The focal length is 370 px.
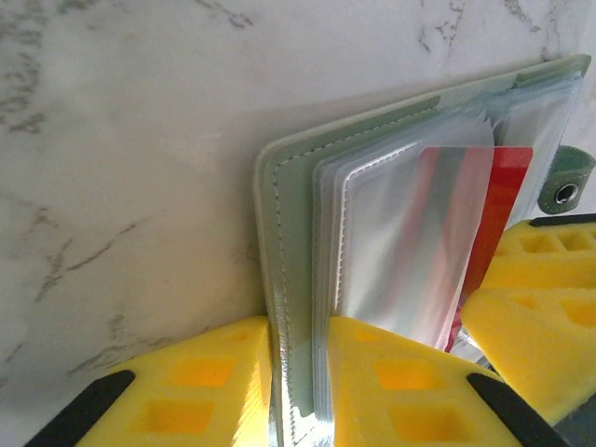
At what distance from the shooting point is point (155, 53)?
5.1cm

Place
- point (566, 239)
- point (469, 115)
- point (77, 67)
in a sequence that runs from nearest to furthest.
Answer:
point (77, 67), point (469, 115), point (566, 239)

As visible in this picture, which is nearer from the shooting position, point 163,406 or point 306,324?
point 163,406

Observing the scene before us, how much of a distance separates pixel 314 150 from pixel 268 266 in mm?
26

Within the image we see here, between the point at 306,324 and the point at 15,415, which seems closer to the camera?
the point at 15,415

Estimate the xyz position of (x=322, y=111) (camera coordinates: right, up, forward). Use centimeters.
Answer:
(0.5, 2.3, 7.5)

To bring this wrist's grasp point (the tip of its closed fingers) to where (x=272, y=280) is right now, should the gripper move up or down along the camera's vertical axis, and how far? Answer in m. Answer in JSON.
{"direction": "up", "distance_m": 0.017}

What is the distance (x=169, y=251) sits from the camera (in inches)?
2.62

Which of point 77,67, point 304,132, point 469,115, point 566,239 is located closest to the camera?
point 77,67

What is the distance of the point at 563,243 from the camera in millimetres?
132

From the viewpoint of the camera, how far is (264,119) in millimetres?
67

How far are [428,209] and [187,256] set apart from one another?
0.061 metres

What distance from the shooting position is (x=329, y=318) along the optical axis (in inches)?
3.42

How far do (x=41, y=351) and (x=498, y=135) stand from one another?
121 mm

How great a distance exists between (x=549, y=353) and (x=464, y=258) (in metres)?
0.035

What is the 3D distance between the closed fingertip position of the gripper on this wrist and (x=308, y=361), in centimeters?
0.9

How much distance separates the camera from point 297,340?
0.299ft

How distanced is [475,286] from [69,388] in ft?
0.410

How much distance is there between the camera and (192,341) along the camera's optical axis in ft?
0.248

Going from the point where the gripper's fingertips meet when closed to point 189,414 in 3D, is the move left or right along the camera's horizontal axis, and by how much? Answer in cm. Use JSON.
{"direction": "left", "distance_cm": 1.8}

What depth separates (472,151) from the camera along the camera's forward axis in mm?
97

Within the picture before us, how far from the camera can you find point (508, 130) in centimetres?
11.1

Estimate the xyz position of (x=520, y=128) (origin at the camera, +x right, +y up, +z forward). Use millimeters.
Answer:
(71, 30, 116)

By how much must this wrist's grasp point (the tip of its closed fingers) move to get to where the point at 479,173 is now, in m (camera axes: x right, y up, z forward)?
(0.051, 0.044, 0.009)

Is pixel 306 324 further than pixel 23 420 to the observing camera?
Yes

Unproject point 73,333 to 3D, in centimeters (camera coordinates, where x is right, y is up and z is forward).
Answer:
(-3.8, -1.9, 6.1)
